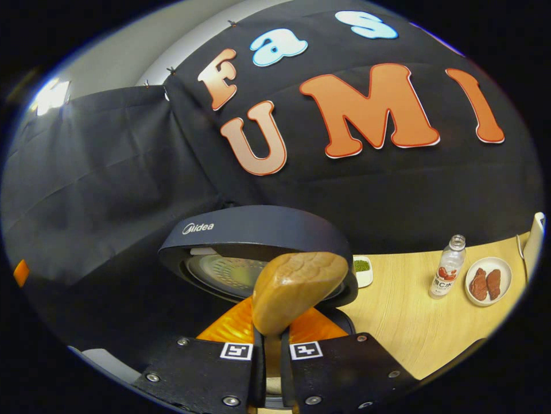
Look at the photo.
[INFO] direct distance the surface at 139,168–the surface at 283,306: 94 centimetres
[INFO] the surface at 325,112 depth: 47 centimetres
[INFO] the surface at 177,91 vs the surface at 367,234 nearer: the surface at 367,234
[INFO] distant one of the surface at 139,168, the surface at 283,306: the surface at 139,168
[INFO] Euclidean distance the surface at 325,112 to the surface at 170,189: 77 centimetres
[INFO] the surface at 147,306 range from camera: 64 centimetres
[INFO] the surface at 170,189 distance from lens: 80 centimetres
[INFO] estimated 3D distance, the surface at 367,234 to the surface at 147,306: 108 centimetres
